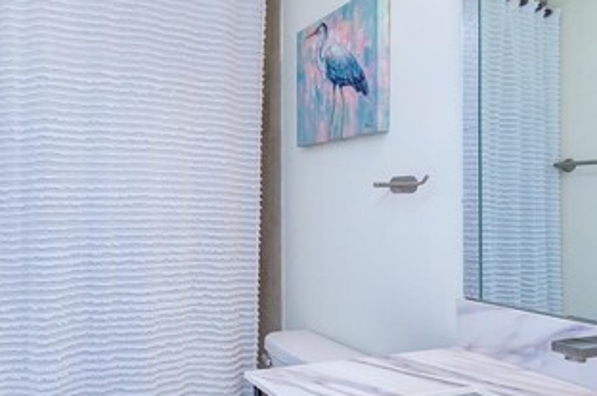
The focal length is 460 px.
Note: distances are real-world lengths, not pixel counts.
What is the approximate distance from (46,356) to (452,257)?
1163 millimetres

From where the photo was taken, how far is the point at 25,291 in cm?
126

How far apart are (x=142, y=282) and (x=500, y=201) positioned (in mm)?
1017

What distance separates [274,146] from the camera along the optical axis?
1893 millimetres

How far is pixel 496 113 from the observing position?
115cm

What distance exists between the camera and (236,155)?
66.7 inches

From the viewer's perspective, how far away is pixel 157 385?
1486mm

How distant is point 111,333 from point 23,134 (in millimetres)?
695

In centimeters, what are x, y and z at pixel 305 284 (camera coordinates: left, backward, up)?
(0, -166, -30)

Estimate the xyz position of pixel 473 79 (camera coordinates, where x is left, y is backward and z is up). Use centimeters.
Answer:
(-36, -117, 26)

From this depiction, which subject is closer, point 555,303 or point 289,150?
point 555,303

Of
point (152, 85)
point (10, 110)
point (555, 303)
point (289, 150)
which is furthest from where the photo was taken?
point (289, 150)

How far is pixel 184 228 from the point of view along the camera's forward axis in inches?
61.0

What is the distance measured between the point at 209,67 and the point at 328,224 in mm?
682

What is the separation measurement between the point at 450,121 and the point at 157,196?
0.87 meters

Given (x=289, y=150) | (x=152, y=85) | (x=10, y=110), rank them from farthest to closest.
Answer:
(x=289, y=150) → (x=152, y=85) → (x=10, y=110)

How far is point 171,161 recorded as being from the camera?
1.52m

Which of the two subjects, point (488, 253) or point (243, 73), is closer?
point (488, 253)

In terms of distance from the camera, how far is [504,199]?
115 cm

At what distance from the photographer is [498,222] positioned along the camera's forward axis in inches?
45.1

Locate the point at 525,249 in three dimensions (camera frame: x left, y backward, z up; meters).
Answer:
(-0.44, -1.12, -0.11)

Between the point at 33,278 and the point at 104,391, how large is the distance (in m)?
0.44

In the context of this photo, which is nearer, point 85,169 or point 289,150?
point 85,169
